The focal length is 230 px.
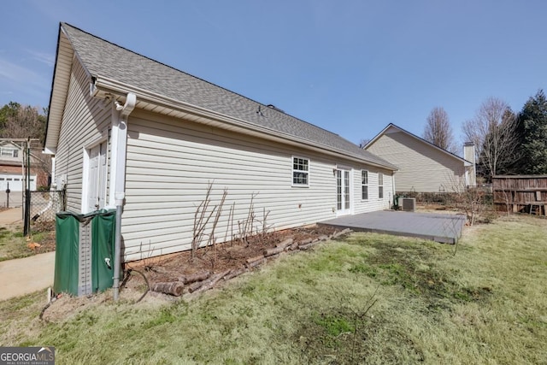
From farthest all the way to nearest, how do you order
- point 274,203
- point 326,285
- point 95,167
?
point 274,203 → point 95,167 → point 326,285

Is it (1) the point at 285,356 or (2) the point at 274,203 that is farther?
(2) the point at 274,203

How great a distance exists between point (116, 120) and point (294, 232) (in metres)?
5.15

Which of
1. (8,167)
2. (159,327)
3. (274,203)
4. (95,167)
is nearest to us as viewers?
(159,327)

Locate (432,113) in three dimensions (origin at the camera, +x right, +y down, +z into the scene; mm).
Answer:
(22691, -9908, 33281)

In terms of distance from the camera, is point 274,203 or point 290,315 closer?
point 290,315

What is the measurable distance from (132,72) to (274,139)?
356 cm

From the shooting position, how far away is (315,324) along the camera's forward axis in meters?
2.48

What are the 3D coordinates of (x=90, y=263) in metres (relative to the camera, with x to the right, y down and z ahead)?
(-2.38, 1.05, 3.01)

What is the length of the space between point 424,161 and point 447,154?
168 centimetres

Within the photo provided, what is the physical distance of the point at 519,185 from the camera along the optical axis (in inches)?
462

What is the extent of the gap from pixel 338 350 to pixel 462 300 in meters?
2.12

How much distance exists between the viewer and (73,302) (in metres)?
2.85

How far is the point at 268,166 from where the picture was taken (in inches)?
262

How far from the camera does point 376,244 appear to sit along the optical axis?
583 cm

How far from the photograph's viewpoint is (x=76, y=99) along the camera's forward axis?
624cm

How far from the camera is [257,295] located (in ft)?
10.3

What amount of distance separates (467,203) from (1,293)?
15.6 m

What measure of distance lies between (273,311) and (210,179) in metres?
3.18

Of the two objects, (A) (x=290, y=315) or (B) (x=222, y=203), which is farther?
(B) (x=222, y=203)

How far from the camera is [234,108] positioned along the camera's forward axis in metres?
6.50

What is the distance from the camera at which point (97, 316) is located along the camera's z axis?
259 centimetres

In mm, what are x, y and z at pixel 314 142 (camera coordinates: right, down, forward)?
(1416, -1372, 7945)
